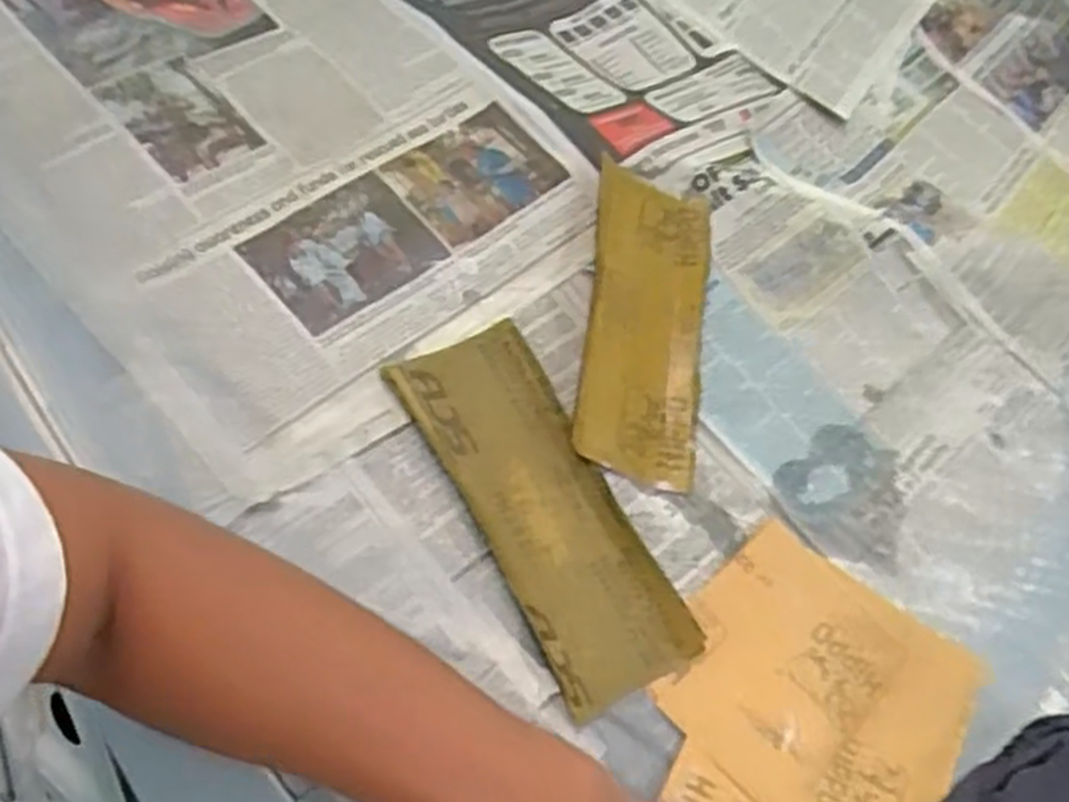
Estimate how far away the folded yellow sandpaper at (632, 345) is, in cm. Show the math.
Opposite edges: (653, 185), (630, 479)
Physical size ≈ 19.3 cm
Apparent size = √((653 - 630)² + (479 - 185)²) = 295 px
Focal length ≈ 1000 px
Distance = focal length × physical size / apparent size = 1000 × 19.3 / 295 = 65.4 cm
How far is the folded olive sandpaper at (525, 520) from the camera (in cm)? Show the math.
Opposite edges: (452, 345), (642, 687)
Physical size ≈ 22.7 cm
Apparent size = √((642 - 452)² + (687 - 345)²) = 391 px
Distance = focal length × physical size / apparent size = 1000 × 22.7 / 391 = 58.1 cm
